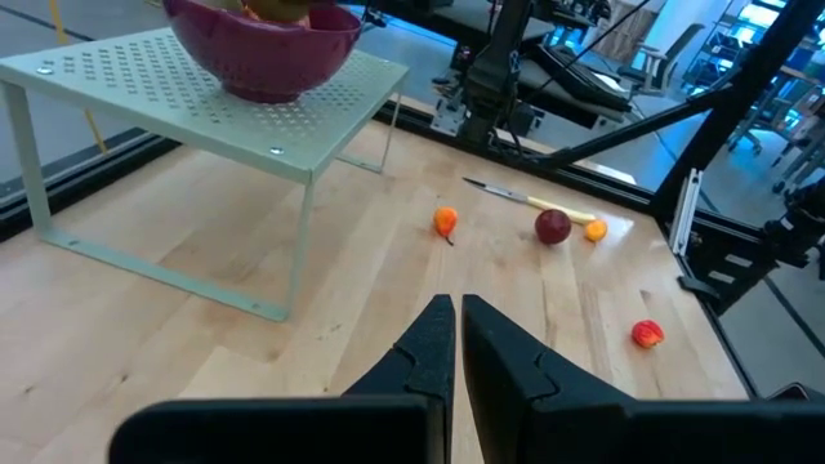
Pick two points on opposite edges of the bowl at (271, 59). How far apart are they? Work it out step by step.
Actual size ≈ 11.5 cm
Opposite edges: (187, 50), (348, 55)
Apparent size = √((348 − 187)² + (55 − 50)²) = 161 px
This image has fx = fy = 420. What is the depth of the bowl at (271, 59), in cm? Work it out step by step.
Distance from the camera = focal length × actual size ÷ apparent size = 420 × 11.5 ÷ 161 = 30.0 cm
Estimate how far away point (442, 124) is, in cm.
78.0
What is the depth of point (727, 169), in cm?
373.0
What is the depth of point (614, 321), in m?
0.487
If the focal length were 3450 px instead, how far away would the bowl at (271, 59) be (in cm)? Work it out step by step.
Distance from the camera = focal length × actual size ÷ apparent size = 3450 × 11.5 ÷ 161 = 246.4 cm
